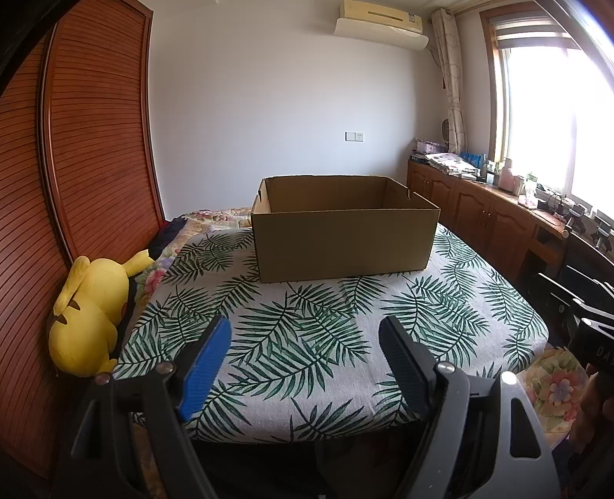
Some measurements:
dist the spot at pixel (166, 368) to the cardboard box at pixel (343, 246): 32 cm.
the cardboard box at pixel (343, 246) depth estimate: 36 cm.
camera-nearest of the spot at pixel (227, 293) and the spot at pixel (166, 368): The spot at pixel (166, 368).
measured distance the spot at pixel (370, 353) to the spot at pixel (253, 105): 214 cm.
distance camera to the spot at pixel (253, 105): 179 cm.
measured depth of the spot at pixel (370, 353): 26 cm.
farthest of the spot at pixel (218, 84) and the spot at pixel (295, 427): The spot at pixel (218, 84).
